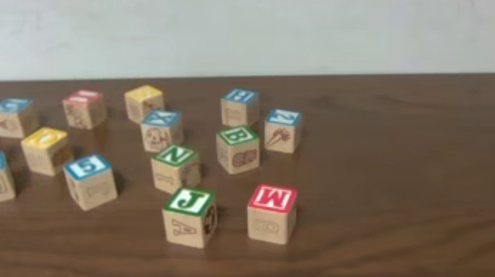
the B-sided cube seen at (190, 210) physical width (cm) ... 4.0
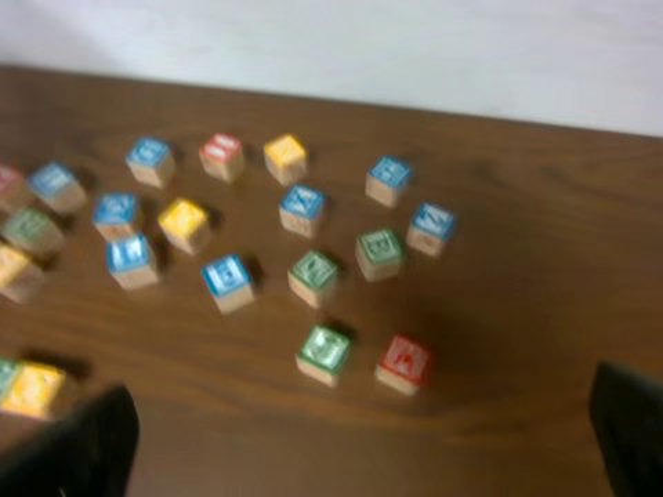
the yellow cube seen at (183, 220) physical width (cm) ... 4.5
